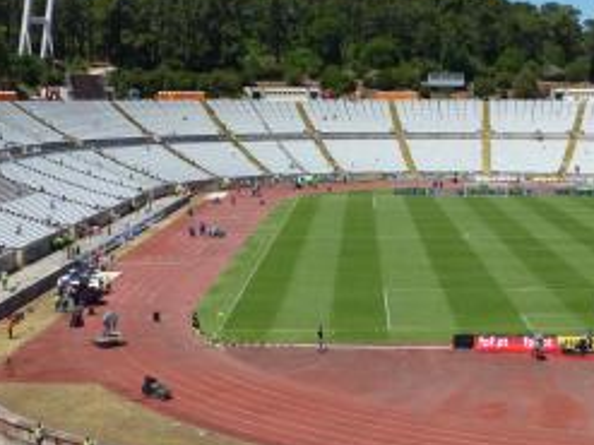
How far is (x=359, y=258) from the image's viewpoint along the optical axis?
202 feet

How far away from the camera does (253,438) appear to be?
32298mm

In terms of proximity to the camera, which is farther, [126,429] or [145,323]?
[145,323]

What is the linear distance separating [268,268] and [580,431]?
95.3 feet

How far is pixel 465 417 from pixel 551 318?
13567mm

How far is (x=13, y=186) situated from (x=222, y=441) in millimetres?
46544

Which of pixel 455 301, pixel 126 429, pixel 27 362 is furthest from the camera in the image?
pixel 455 301

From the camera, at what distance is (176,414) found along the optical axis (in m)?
34.9

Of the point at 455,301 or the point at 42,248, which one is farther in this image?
the point at 42,248

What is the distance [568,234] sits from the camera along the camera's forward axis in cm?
6976

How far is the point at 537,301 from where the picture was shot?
49248 millimetres

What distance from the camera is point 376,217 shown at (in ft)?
258

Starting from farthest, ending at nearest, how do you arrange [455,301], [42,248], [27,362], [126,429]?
[42,248]
[455,301]
[27,362]
[126,429]

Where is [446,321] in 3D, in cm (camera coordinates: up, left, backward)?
(-434, -658, -4597)

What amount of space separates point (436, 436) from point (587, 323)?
1564 centimetres

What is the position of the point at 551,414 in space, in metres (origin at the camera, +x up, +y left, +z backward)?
(-6.28, -8.33, -33.93)

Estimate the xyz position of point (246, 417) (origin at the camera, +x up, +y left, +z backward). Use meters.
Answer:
(-6.31, 1.60, -34.32)

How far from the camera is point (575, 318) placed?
151 ft

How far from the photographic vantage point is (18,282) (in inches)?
2112

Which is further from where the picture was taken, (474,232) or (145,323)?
(474,232)

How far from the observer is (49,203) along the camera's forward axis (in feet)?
242

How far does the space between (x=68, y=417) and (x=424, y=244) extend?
35451 millimetres

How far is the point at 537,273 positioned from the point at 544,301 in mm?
7570
